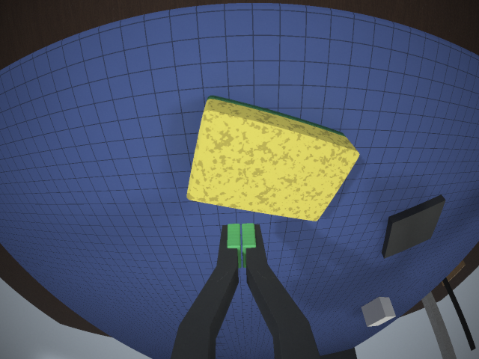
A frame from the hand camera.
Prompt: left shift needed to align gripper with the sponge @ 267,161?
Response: No

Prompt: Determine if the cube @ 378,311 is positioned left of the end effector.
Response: No

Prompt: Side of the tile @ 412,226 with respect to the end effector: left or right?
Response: Right

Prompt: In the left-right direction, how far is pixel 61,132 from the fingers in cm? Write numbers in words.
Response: Left by fourteen centimetres

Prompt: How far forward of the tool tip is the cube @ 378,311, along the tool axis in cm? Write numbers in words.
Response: Three centimetres

